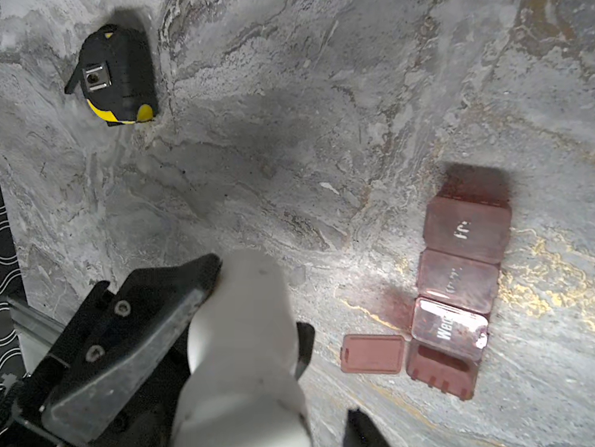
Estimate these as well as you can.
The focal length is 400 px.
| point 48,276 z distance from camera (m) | 0.535 |
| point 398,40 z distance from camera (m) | 0.233 |
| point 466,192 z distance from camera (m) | 0.240 |
